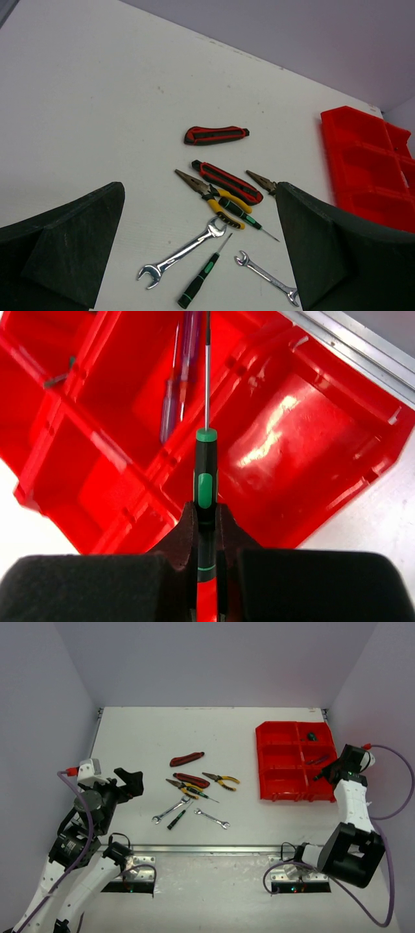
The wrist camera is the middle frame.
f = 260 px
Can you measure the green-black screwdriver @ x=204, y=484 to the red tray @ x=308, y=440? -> It's about 16 centimetres.
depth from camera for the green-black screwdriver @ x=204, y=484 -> I'd estimate 13 centimetres.
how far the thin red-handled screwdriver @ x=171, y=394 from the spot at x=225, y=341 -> Just about 8 centimetres.
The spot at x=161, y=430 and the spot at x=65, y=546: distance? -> It's about 24 centimetres.
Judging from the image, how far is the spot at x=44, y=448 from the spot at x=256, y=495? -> Just about 22 centimetres.
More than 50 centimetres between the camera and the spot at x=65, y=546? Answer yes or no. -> No.
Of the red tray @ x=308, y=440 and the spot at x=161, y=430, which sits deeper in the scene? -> The spot at x=161, y=430 is further away.
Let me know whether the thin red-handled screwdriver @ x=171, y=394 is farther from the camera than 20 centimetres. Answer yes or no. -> Yes.
